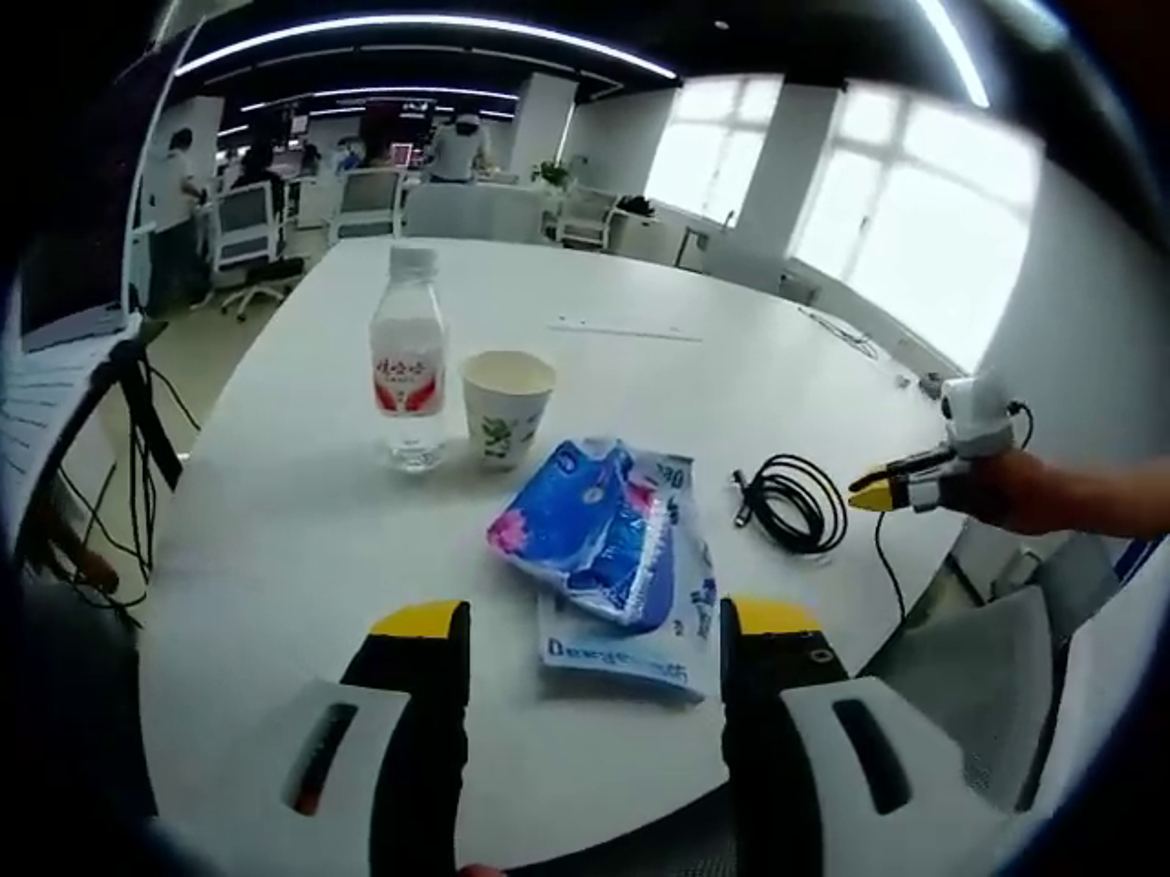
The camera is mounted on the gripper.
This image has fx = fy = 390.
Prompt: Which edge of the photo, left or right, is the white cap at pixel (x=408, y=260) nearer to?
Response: left

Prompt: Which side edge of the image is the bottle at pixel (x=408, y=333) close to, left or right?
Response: left

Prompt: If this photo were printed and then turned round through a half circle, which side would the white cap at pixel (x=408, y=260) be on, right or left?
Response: right

